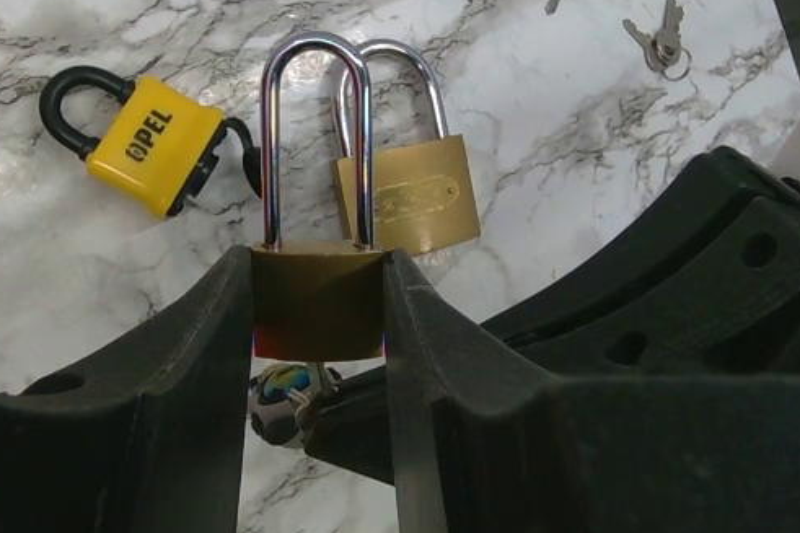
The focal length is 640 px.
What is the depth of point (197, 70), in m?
0.27
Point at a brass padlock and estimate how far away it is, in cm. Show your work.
Position in the image: (315, 289)
Endpoints: (318, 33), (318, 361)
Span in pixels = 361 - 33 = 328 px
Actual span ~ 7.3 cm
Depth = focal length * actual span / span in pixels = 640 * 7.3 / 328 = 14.2 cm
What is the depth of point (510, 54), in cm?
33.3
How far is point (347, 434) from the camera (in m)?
0.16
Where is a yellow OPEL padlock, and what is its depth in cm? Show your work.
Position in the image: (155, 154)
Endpoints: (126, 191), (175, 89)
Span in pixels = sqrt((175 - 126)**2 + (191 - 89)**2) = 113 px
Actual span ~ 4.2 cm
Depth = focal length * actual span / span in pixels = 640 * 4.2 / 113 = 23.8 cm
